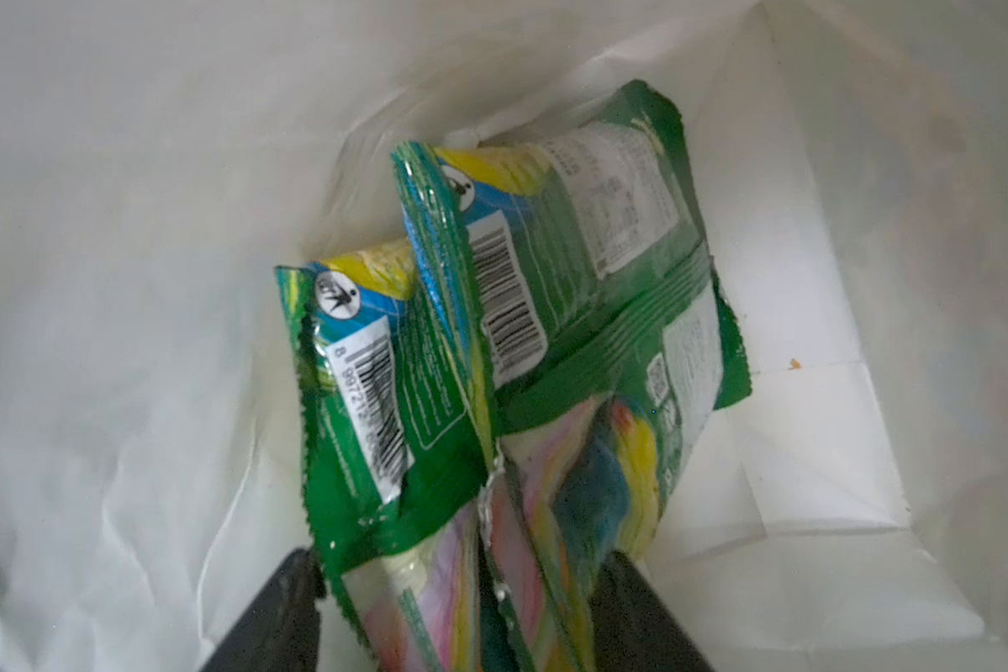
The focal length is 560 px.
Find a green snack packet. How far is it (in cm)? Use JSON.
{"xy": [397, 453], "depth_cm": 9.9}
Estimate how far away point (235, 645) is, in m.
0.069
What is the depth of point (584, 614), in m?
0.119
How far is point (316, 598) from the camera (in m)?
0.090
